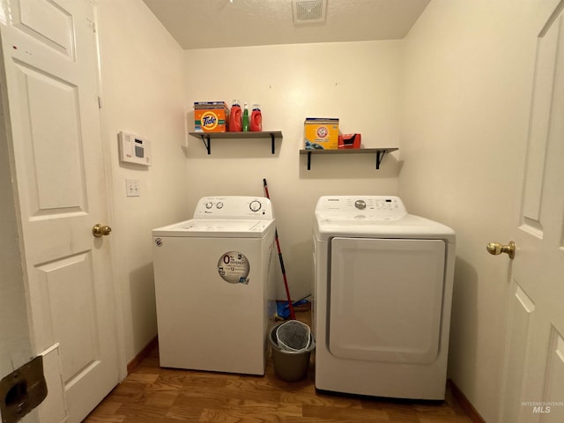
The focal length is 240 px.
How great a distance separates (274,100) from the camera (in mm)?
2125

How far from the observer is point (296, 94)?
210cm

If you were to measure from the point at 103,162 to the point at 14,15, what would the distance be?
0.60 meters

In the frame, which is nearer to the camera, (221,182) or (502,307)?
(502,307)

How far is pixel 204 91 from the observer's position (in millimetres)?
2160

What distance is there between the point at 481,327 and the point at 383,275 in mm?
519

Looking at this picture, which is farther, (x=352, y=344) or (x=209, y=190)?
(x=209, y=190)

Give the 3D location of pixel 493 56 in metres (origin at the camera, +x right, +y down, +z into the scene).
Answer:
(0.95, -0.70, 1.07)

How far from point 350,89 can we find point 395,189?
0.96 m

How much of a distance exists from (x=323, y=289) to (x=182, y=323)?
0.89 m

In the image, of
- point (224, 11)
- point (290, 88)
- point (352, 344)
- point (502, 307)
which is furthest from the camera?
point (290, 88)

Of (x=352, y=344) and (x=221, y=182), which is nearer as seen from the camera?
(x=352, y=344)

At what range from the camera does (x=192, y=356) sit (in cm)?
147

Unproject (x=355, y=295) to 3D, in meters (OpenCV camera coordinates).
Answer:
(0.37, 0.43, 1.20)

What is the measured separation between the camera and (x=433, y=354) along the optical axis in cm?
120

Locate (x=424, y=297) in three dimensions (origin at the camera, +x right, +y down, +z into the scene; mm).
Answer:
(702, 424, 1173)

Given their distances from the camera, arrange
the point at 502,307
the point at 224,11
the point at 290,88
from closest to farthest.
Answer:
the point at 502,307 → the point at 224,11 → the point at 290,88

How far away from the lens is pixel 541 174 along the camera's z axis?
2.27 ft

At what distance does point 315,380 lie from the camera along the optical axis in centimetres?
138

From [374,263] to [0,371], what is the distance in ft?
3.94

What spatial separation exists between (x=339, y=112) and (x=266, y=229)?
4.29 ft

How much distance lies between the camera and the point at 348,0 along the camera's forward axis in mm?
1580

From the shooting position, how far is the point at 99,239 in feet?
4.07
